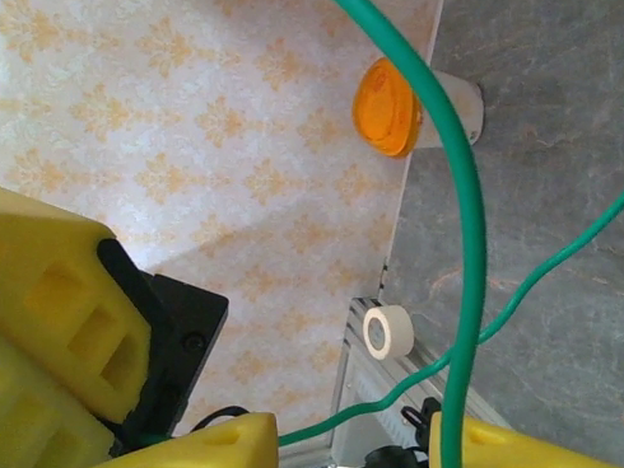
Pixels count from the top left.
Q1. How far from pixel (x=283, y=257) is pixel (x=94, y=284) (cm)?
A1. Roughly 59.4 centimeters.

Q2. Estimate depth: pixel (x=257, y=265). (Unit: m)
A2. I'd estimate 0.678 meters.

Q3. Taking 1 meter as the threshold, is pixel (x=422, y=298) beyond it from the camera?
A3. no

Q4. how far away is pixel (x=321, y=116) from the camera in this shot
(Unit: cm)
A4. The camera is 63.0 centimeters from pixel (x=321, y=116).

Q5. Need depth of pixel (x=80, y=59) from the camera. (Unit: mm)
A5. The depth is 511 millimeters.

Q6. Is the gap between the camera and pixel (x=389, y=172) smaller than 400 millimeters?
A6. no

